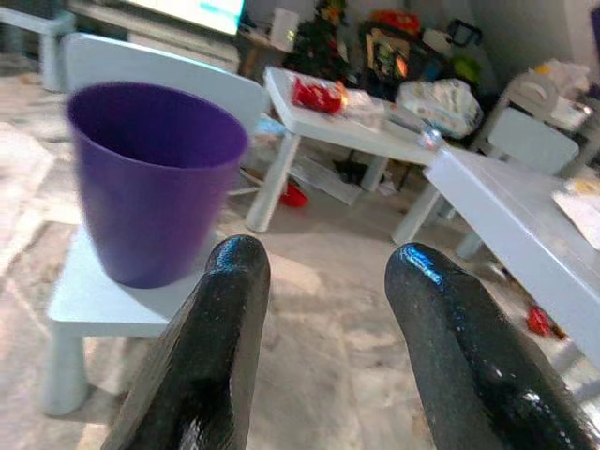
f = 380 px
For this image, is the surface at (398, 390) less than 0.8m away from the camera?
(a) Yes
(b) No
(b) No
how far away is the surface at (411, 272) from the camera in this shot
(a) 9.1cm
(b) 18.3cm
(a) 9.1cm
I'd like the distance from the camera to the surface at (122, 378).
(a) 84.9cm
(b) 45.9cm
(a) 84.9cm
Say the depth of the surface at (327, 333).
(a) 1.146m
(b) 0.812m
(a) 1.146m
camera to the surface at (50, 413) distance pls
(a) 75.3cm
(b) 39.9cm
(a) 75.3cm
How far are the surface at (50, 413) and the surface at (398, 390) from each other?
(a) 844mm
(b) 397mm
(a) 844mm
